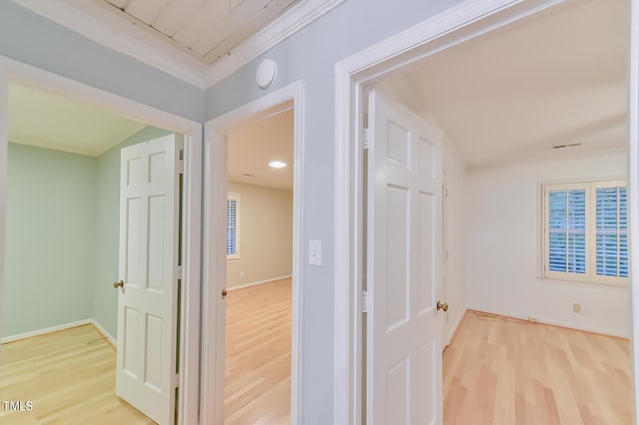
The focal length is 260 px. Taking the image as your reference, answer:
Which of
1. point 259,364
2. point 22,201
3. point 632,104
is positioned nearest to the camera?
point 632,104

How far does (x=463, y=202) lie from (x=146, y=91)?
431cm

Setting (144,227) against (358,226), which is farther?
(144,227)

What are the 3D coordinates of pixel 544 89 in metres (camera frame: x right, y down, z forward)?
(1.60, -0.88, 1.87)

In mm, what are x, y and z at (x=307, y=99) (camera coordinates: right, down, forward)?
(-59, -537, 1249)

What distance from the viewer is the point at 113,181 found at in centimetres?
324

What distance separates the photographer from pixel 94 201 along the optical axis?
3.65m

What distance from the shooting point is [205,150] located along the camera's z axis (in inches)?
69.6

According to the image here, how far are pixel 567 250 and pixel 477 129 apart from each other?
2527 millimetres

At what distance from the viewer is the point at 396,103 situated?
1.31m

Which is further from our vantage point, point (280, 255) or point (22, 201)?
point (280, 255)

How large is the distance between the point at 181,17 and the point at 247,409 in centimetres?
260

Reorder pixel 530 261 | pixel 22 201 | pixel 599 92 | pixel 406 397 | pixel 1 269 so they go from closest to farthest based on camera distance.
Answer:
pixel 1 269
pixel 406 397
pixel 599 92
pixel 22 201
pixel 530 261

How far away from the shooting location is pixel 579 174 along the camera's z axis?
3648mm

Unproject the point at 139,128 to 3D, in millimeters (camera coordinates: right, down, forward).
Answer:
(-1793, -839, 2623)

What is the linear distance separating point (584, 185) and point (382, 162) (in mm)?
4094

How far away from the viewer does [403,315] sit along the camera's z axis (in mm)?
1321

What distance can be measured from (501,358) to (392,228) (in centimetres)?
265

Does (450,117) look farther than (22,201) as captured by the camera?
No

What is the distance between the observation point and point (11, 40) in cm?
108

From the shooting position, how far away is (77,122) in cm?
256

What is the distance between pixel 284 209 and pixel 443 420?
578cm

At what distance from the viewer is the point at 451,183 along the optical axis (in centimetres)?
330
